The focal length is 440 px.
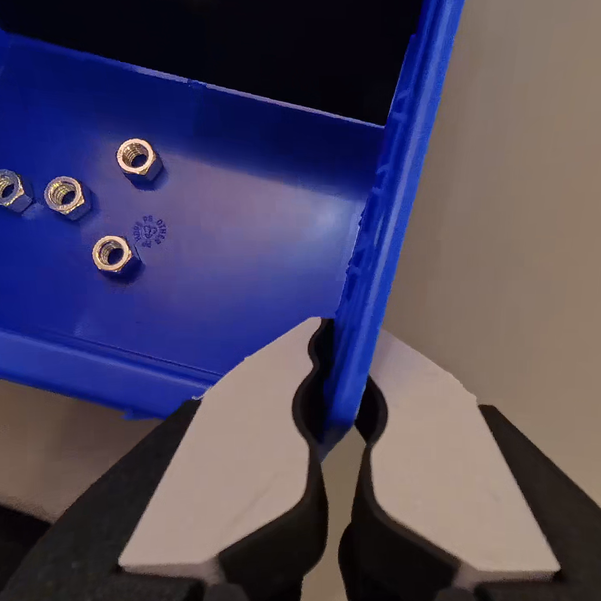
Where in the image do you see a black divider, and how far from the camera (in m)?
(184, 11), 0.188 m

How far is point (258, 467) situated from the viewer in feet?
0.247

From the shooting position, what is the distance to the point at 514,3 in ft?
0.769

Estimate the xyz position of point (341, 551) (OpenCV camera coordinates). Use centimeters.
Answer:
(2.0, 12.2, 19.4)

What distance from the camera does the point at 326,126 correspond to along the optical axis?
0.213m

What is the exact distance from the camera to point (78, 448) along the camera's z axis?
21.8 cm

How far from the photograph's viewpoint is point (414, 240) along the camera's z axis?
0.219 metres

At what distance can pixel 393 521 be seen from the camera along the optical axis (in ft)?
0.208

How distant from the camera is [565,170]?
8.51 inches

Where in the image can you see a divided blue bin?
[416, 135]

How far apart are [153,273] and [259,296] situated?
49 mm

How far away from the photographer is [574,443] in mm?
191

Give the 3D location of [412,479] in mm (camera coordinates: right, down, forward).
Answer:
(20, 32, 71)
